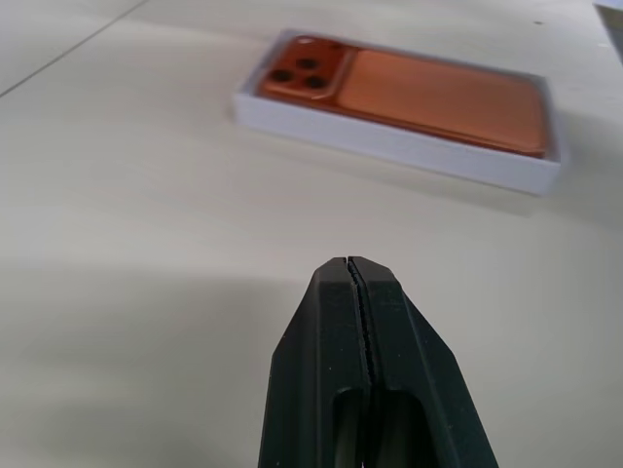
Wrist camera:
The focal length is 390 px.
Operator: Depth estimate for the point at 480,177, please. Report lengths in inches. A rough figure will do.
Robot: 8 inches
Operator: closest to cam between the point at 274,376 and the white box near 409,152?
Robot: The point at 274,376
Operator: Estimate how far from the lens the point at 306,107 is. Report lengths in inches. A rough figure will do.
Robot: 8 inches
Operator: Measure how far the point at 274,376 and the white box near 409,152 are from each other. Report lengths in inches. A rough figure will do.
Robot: 7 inches
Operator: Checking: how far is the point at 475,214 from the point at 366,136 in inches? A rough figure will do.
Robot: 3 inches
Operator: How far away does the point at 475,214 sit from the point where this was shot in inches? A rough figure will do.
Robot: 7 inches
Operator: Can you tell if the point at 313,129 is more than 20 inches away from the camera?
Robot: No
